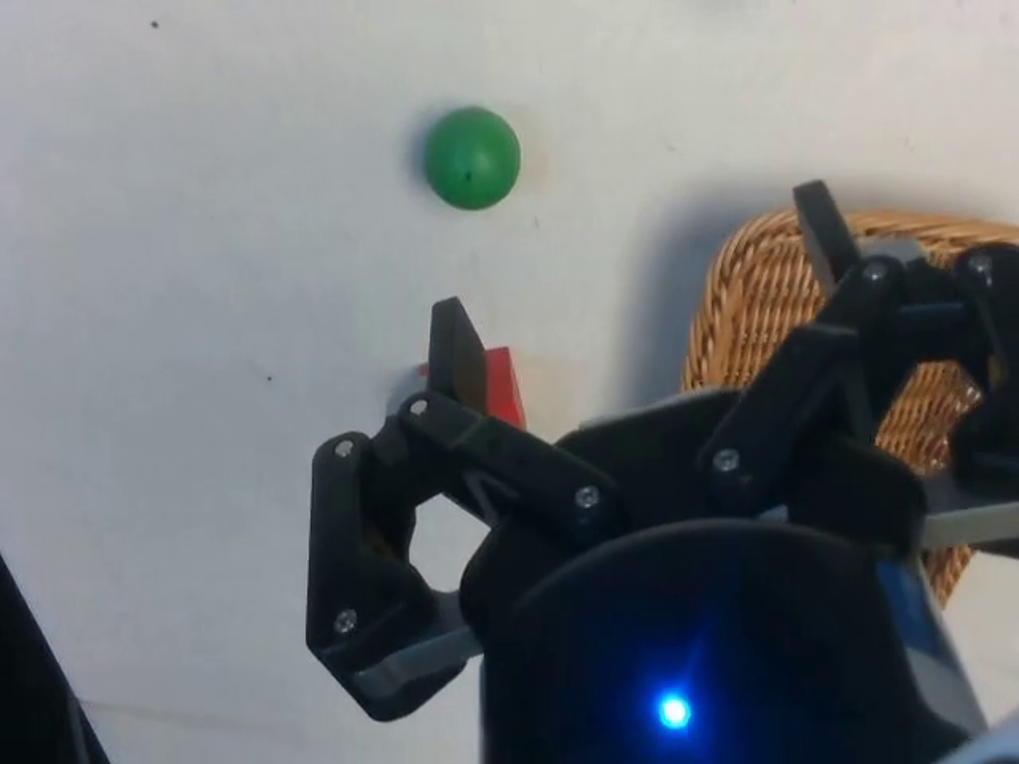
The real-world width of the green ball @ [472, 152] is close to four centimetres.
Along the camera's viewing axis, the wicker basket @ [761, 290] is forty-nine centimetres out.
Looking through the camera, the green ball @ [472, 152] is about forty-one centimetres away.
